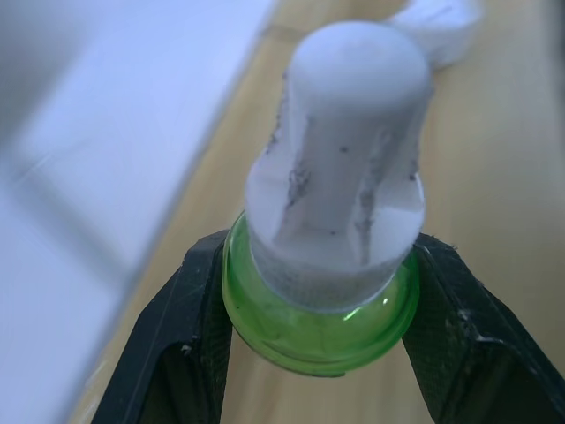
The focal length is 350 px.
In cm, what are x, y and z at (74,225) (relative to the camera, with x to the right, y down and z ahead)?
(-10.7, 0.8, 18.0)

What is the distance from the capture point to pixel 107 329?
0.222 metres

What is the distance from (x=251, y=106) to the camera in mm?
322

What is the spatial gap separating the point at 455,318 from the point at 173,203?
0.795 ft

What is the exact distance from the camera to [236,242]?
0.227 feet

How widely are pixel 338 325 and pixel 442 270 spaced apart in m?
0.023

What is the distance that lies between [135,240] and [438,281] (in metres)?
0.216

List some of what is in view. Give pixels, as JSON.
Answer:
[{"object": "white cap", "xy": [344, 150]}]

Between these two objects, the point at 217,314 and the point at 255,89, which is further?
the point at 255,89

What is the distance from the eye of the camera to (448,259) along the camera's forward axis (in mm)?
71

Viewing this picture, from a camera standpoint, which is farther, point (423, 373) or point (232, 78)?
point (232, 78)

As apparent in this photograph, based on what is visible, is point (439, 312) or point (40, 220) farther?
point (40, 220)

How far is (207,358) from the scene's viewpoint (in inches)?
2.39

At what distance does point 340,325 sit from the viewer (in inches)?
2.50

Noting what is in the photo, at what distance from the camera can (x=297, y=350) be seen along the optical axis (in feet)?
0.209

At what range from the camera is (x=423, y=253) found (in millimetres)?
72

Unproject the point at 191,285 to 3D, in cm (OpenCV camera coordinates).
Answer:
(-1.7, 1.4, 6.5)

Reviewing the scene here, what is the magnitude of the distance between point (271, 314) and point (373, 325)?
0.064 ft
